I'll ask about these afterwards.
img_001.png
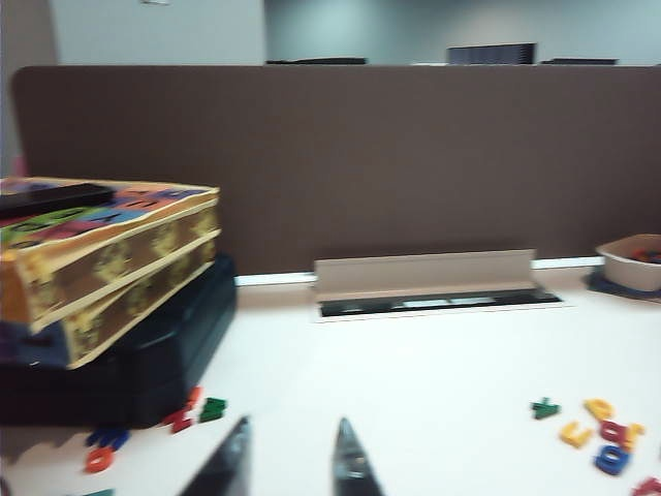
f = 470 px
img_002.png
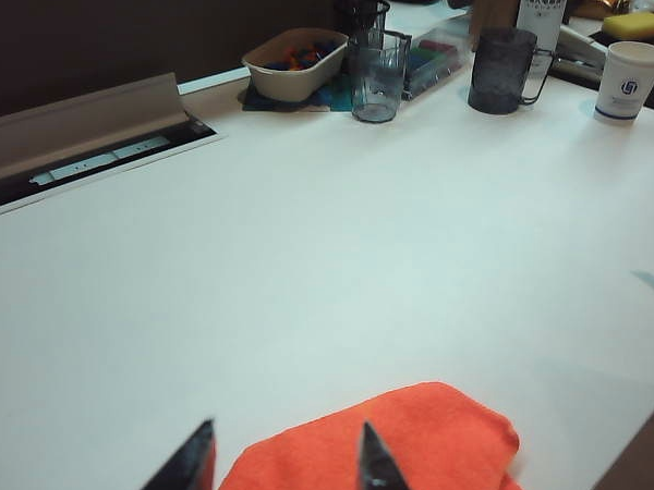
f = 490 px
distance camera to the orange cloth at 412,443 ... 12 inches.
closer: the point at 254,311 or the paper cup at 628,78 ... The point at 254,311.
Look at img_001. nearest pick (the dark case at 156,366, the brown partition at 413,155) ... The dark case.
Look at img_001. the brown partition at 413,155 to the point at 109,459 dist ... 22 inches.
